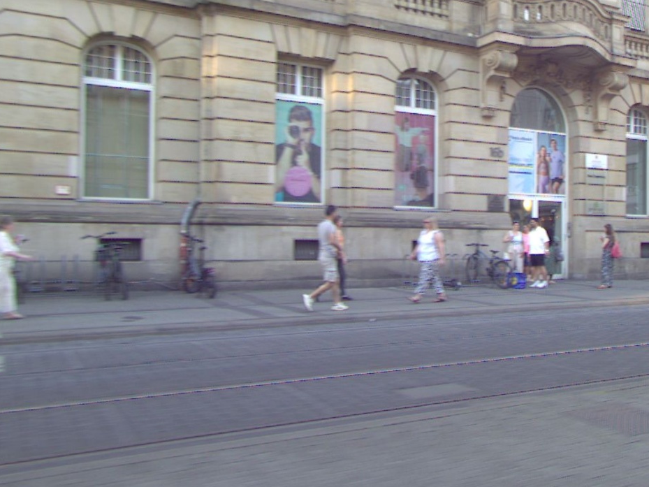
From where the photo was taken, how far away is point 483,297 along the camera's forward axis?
12968 millimetres

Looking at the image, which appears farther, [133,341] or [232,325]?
[232,325]

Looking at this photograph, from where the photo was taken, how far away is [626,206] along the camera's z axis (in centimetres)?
2331

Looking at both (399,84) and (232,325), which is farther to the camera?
(399,84)

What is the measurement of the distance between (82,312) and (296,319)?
3337mm

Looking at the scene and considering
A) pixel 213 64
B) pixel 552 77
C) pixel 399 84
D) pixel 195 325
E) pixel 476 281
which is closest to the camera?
pixel 195 325

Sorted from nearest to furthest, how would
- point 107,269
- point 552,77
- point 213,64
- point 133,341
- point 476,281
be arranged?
point 133,341, point 107,269, point 213,64, point 476,281, point 552,77

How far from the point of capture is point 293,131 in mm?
17221

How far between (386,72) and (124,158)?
6.67 meters

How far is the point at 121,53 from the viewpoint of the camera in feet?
53.4

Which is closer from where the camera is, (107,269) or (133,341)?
(133,341)

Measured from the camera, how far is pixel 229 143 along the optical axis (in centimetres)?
1603

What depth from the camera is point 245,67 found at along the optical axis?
16123 millimetres

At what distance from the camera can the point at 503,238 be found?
18.5m

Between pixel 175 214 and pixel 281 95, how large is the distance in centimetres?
381

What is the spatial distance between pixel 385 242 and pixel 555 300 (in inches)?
210

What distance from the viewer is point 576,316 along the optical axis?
1093 centimetres

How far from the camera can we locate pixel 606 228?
17.3 meters

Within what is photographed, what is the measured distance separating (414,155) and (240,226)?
5.34m

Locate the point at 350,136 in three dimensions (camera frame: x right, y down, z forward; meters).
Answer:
(0.67, -2.54, 17.01)

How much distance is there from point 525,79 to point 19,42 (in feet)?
43.0

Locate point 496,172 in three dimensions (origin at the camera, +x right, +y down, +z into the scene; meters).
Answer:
(4.85, -1.94, 18.92)

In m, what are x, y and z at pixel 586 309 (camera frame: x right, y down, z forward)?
(4.73, 1.14, 12.02)
